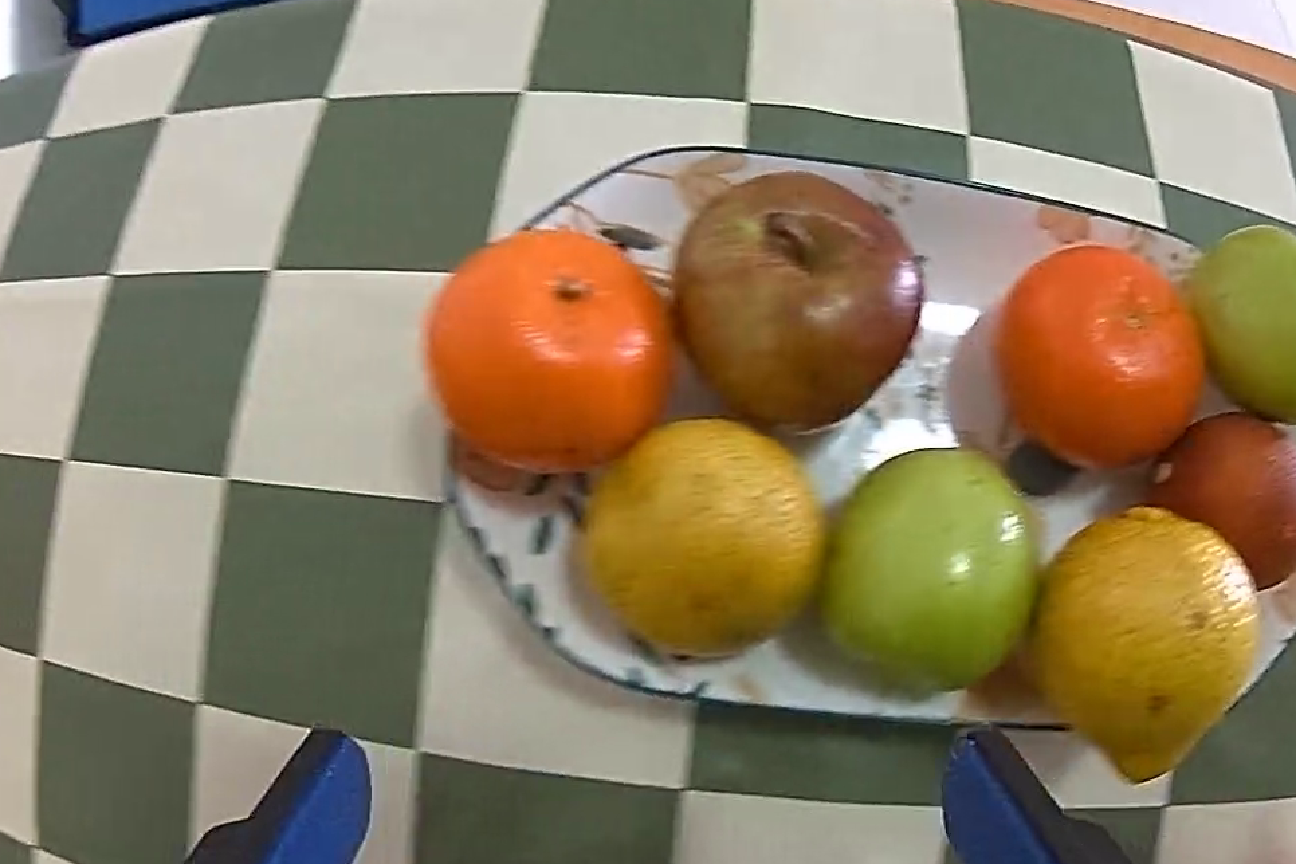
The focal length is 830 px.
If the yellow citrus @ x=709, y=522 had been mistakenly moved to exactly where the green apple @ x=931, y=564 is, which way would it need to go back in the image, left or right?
left
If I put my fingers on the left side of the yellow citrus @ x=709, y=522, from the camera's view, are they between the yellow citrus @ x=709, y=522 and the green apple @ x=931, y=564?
no
